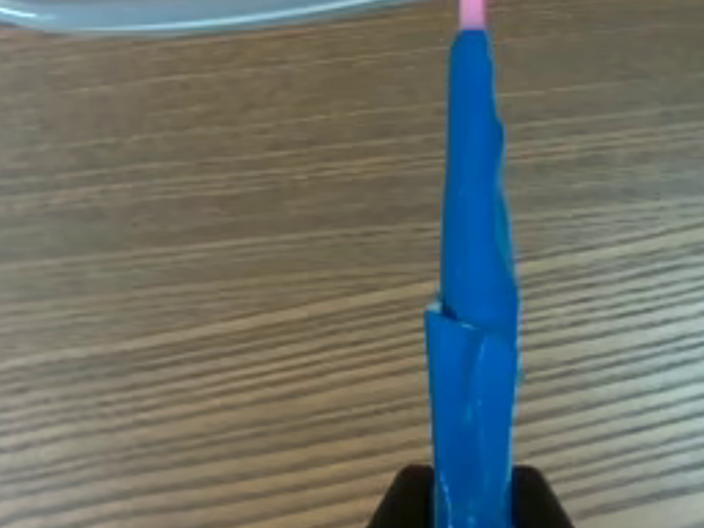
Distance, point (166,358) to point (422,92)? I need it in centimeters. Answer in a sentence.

Measured in 3D, the distance from point (166,358) to point (422,92) is 11 cm.

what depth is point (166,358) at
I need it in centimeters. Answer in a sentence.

Along the camera's viewing axis, point (166,358) is 29 cm out.

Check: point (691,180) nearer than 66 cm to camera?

yep

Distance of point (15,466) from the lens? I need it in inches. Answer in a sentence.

Along the camera's viewing axis, point (15,466) is 12 in out.

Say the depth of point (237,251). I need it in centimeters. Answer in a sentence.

Along the camera's viewing axis, point (237,251) is 27 cm out.

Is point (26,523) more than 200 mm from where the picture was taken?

yep

